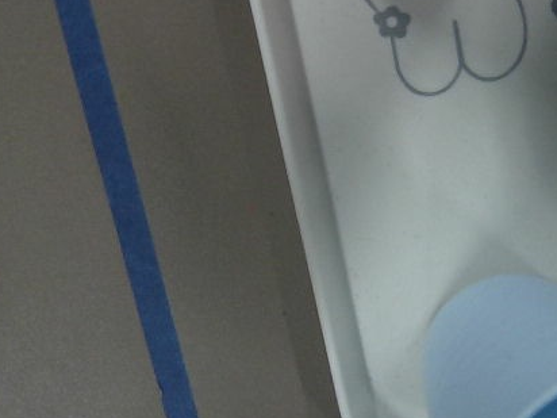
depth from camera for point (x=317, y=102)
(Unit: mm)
189 mm.
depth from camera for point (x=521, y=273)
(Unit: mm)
200 mm.
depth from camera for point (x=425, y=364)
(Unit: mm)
199 mm.
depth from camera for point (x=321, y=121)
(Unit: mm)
190 mm.
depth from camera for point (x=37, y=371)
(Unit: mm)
208 mm.
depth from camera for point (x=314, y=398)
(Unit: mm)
211 mm.
